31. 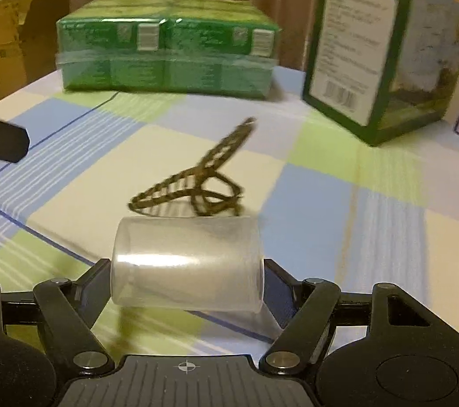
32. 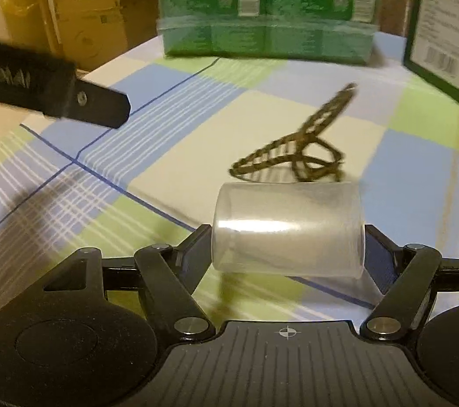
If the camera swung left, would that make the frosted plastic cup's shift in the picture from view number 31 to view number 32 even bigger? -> Yes
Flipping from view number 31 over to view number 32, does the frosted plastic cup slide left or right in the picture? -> Right
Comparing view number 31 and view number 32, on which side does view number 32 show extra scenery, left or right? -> Left
